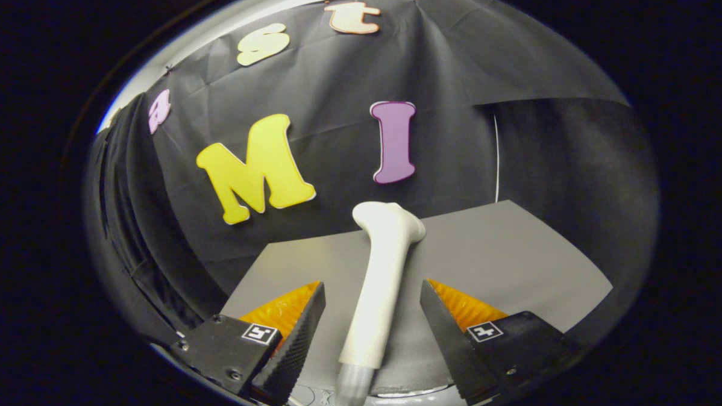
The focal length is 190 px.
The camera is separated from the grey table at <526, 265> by 16.6 centimeters.
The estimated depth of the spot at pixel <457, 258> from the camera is 22.8 centimeters.
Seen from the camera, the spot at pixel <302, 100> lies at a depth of 47.6 centimeters.
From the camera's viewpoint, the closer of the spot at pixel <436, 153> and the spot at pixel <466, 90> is the spot at pixel <466, 90>.
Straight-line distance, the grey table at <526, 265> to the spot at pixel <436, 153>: 48.4 centimeters.
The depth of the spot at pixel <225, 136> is 45.8 centimeters.
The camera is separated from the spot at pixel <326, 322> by 17.4 centimeters.
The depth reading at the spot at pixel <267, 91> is 44.3 centimeters.
